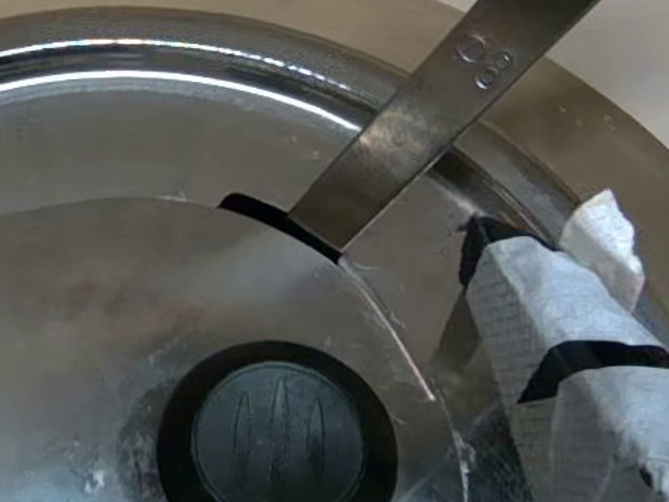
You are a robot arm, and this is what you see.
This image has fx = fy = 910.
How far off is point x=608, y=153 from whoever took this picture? ~22.7 cm
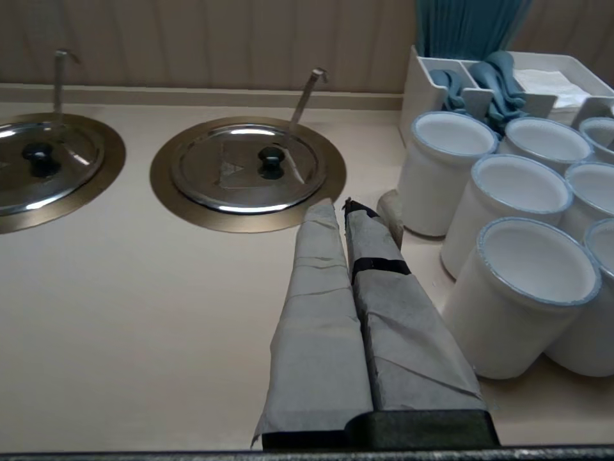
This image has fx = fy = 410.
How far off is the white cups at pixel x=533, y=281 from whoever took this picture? ~38.1 cm
